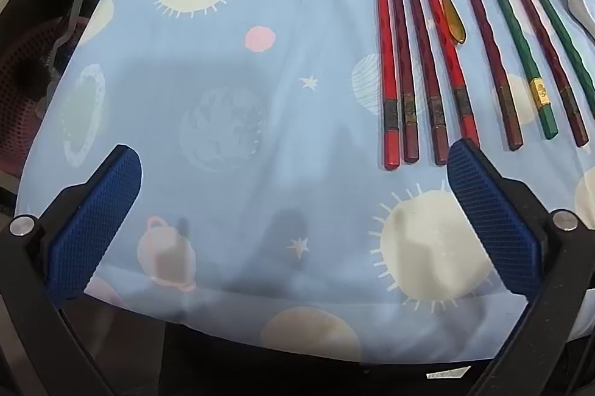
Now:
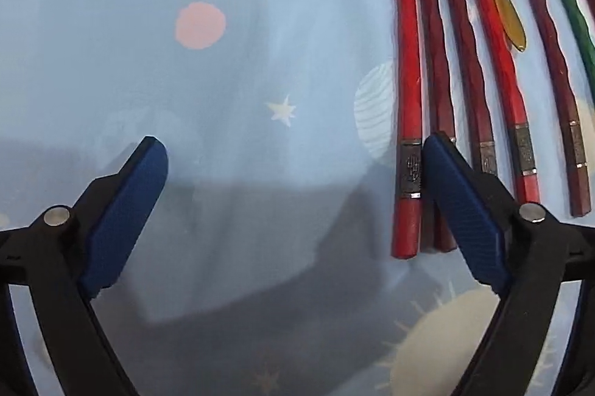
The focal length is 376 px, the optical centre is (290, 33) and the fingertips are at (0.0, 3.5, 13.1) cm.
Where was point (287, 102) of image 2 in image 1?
[312, 78]
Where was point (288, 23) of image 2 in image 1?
[311, 36]
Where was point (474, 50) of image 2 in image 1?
[429, 46]
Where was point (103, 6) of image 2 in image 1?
[197, 31]
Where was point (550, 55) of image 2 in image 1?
[487, 46]
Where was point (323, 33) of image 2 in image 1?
[332, 41]
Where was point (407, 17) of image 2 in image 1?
[384, 30]
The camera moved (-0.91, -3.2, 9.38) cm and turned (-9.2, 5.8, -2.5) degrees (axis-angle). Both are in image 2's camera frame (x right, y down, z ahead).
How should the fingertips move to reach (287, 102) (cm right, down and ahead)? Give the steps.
In image 1: (312, 78)
Lens distortion: small
Without the rotation = (312, 78) rotated by (9.2, -5.8, 2.5) degrees = (273, 17)
Parallax in y = 17 - 102 = -85 px
Pixels from centre = 17 - 33 = -16 px
Depth = (focal length * move down - pixels from centre * move ahead) / parallax = (376 * (-3.2) - (-16) * 9.38) / (-85) = (-1203.2 - (-150.08)) / (-85) = -1053.12 / (-85) = 12.4 cm
Right of the camera = (x - centre x) * depth / focal length = (287 - 290) * 12.4 / 376 = -0.1 cm
Down from the camera = (y - centre y) * depth / focal length = (102 - 33) * 12.4 / 376 = 2.3 cm
From the fingertips = (right, down, depth) - fingertips = (-0.1, 2.3, 12.4) - (0.0, 3.5, 13.1) = (-0.1, -1.2, -0.7) cm
Would the fingertips close on that exact spot? maybe
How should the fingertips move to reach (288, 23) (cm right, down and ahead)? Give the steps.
In image 1: (311, 36)
Lens distortion: small
Without the rotation = (311, 36) rotated by (9.2, -5.8, 2.5) degrees = (274, -25)
Parallax in y = -25 - 23 = -48 px
Pixels from centre = -25 - 33 = -58 px
Depth = (focal length * move down - pixels from centre * move ahead) / parallax = (376 * (-3.2) - (-58) * 9.38) / (-48) = (-1203.2 - (-544.04)) / (-48) = -659.16 / (-48) = 13.7 cm
Right of the camera = (x - centre x) * depth / focal length = (288 - 290) * 13.7 / 376 = -0.1 cm
Down from the camera = (y - centre y) * depth / focal length = (23 - 33) * 13.7 / 376 = -0.4 cm
From the fingertips = (right, down, depth) - fingertips = (-0.1, -0.4, 13.7) - (0.0, 3.5, 13.1) = (-0.1, -3.9, 0.6) cm
Would the fingertips close on that exact spot? no
